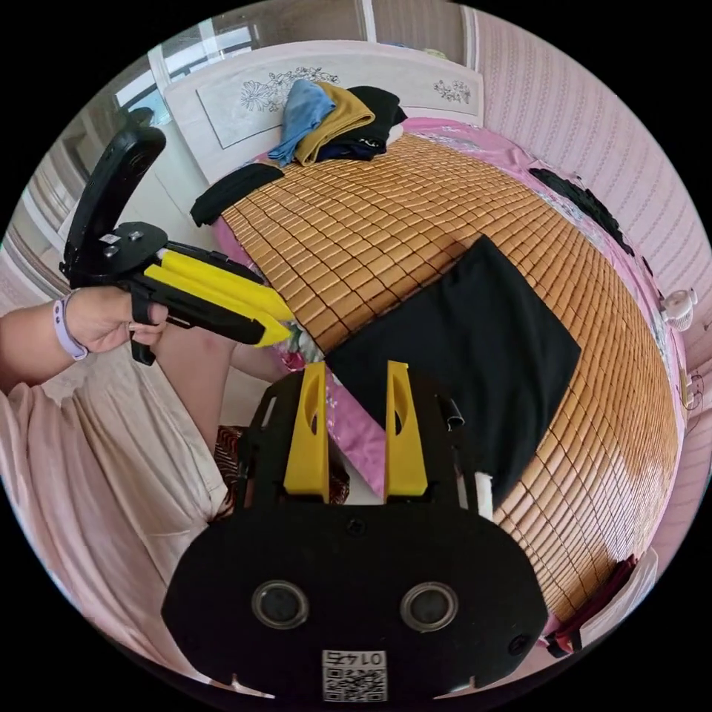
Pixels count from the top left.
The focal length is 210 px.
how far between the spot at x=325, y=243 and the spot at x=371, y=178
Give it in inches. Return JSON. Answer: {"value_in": 10.4}
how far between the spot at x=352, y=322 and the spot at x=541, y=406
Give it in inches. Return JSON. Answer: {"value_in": 10.1}
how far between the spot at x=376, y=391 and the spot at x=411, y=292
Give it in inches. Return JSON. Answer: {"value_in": 5.5}
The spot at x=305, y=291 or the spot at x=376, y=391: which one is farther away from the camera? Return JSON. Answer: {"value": "spot at x=305, y=291"}
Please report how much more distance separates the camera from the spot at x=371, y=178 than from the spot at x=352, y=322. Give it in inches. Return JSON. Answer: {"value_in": 4.7}
